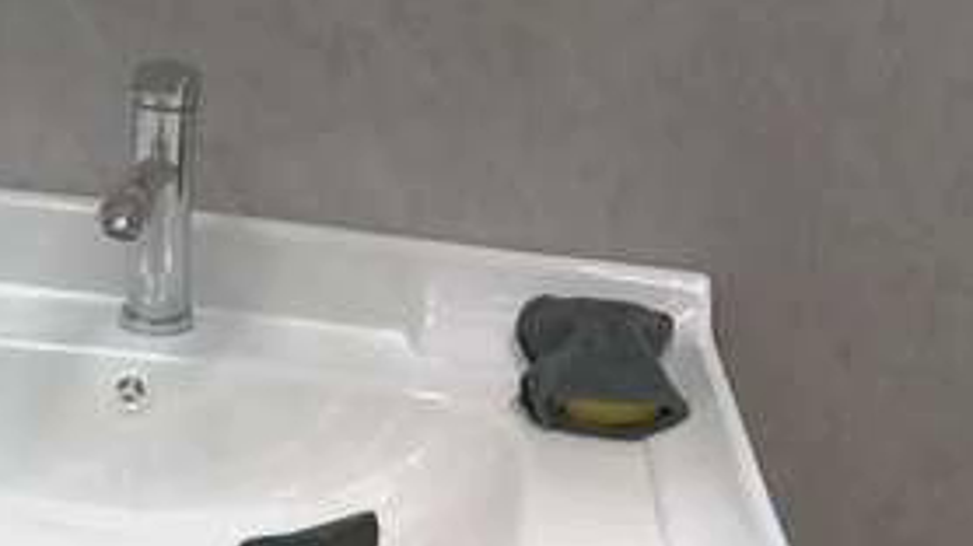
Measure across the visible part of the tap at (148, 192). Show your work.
True size ≈ 18.9 cm
Edge pixels: (142, 330), (154, 61)
Apparent size = √((154 - 142)² + (330 - 61)²) = 269 px
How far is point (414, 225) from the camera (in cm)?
101.4
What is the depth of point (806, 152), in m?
1.018
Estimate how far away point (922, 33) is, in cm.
99.5
